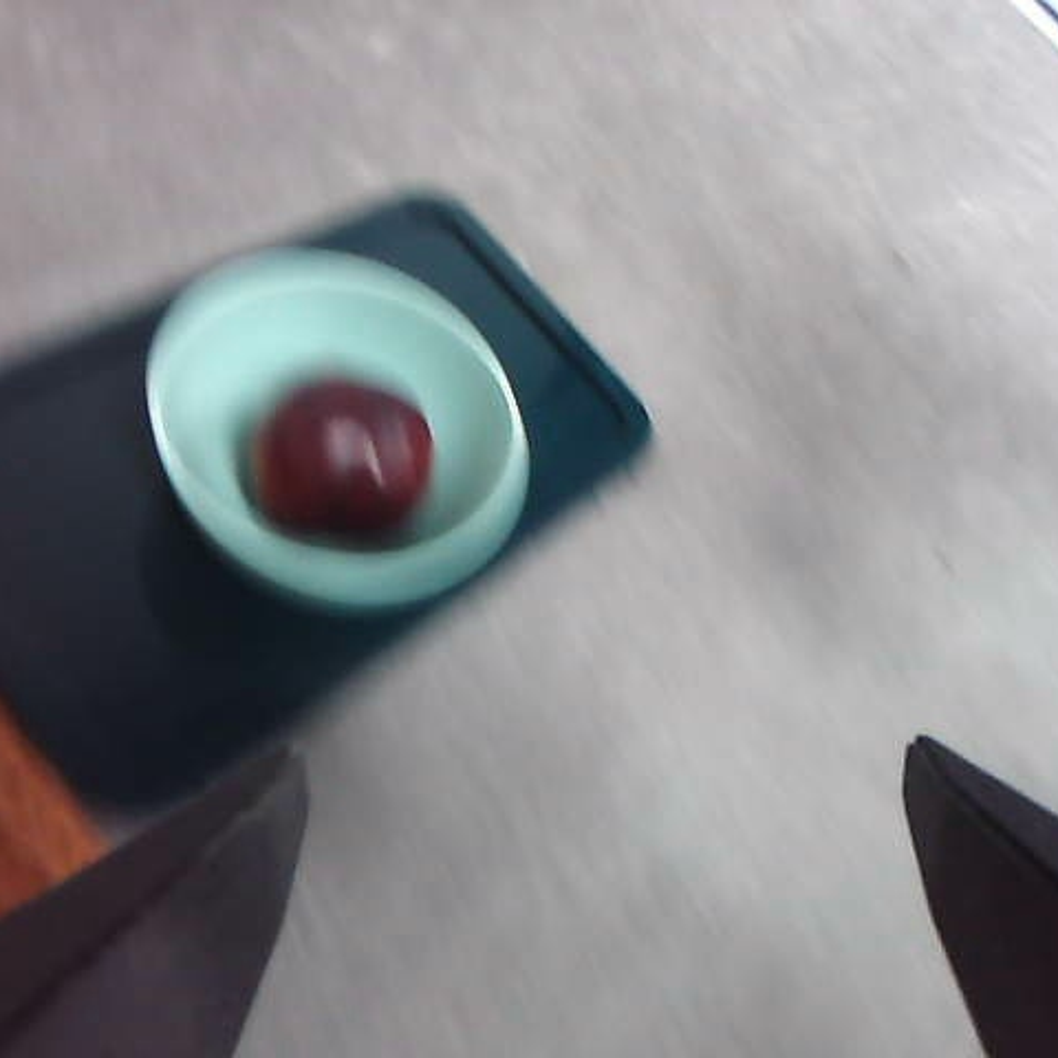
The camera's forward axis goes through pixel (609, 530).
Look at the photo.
1. Please state where the dark maroon plum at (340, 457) is relative to the camera as three numbers (x, y, z) in m, using axes x right, y down, z forward.
(-0.093, -0.025, 0.346)
